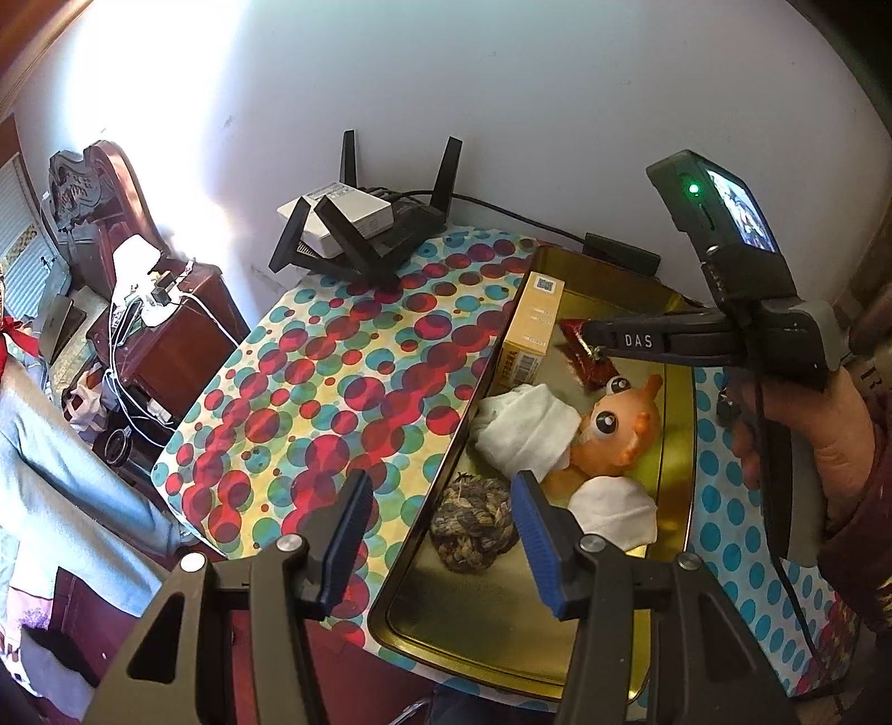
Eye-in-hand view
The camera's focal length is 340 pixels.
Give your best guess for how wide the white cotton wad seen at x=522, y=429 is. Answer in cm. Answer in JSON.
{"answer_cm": 6.5}
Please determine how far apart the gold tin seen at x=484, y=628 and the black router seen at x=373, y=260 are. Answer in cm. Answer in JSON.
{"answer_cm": 29.9}
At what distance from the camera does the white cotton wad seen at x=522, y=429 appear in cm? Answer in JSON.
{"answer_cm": 19.6}
